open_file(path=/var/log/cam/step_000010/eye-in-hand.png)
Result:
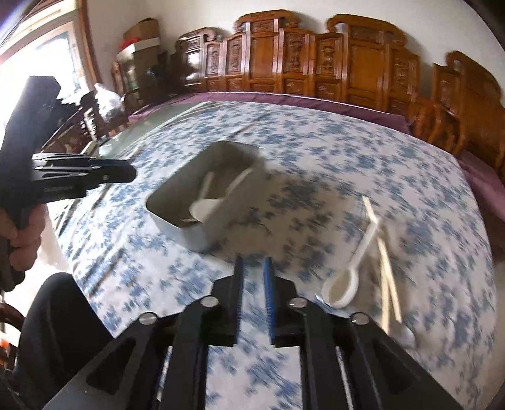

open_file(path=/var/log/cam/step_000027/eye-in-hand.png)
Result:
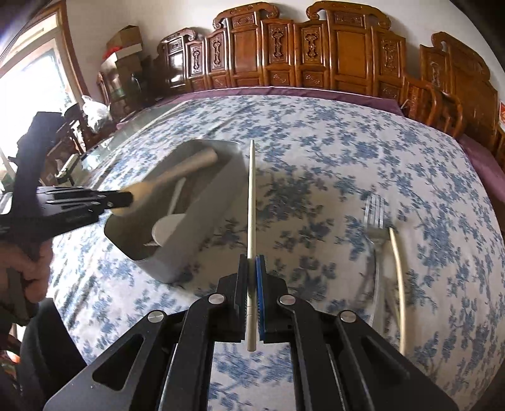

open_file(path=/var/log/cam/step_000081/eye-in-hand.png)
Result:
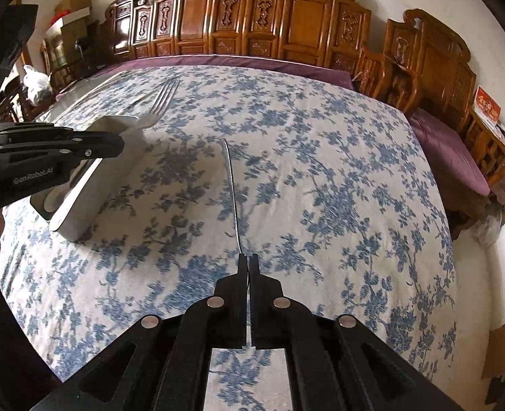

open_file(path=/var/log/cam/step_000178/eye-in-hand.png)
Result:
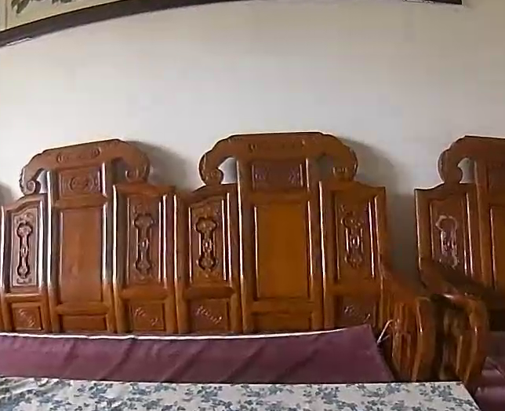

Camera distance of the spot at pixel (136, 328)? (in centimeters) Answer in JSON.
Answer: {"result_cm": 157.3}
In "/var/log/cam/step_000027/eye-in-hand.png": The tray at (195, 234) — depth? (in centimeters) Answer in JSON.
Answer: {"result_cm": 21.0}
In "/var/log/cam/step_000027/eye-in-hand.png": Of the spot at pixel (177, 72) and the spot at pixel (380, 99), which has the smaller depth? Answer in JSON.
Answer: {"result": "spot at pixel (380, 99)"}
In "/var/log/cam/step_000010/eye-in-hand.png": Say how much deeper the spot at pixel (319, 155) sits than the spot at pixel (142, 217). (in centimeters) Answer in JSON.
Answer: {"result_cm": 8.1}
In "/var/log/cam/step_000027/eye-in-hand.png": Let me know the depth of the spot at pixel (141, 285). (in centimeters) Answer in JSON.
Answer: {"result_cm": 19.8}
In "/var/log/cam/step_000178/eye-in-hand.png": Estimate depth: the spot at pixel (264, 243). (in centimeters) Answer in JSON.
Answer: {"result_cm": 156.9}
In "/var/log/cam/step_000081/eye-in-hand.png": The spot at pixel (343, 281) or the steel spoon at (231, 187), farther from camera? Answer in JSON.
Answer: {"result": "steel spoon at (231, 187)"}
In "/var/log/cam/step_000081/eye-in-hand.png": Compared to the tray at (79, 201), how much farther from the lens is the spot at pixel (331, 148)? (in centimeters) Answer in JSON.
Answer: {"result_cm": 12.9}
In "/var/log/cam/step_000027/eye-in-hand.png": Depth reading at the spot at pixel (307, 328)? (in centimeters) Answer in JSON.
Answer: {"result_cm": 6.1}
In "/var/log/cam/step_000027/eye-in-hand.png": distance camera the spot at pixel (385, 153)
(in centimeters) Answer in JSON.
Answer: {"result_cm": 29.1}
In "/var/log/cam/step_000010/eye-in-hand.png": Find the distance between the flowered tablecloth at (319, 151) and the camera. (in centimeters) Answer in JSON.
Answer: {"result_cm": 42.7}
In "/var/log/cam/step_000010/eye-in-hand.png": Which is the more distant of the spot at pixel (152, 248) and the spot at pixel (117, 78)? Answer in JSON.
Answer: {"result": "spot at pixel (117, 78)"}
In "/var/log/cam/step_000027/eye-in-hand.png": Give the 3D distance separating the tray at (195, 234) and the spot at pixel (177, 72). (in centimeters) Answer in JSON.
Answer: {"result_cm": 180.2}
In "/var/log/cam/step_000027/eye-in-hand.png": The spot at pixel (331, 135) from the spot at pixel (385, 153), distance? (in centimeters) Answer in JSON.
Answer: {"result_cm": 11.7}
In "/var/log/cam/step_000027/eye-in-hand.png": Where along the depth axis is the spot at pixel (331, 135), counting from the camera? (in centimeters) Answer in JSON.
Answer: {"result_cm": 34.6}
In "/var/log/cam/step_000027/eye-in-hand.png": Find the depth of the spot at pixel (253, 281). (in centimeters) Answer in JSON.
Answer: {"result_cm": 10.9}
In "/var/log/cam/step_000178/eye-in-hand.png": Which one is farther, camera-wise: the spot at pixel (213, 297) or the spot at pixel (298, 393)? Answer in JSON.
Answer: {"result": "spot at pixel (213, 297)"}
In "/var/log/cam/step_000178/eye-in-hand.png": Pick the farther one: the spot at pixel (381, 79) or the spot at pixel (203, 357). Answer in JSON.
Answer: {"result": "spot at pixel (381, 79)"}
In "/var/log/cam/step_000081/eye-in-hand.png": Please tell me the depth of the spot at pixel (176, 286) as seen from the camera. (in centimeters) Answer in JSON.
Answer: {"result_cm": 18.7}
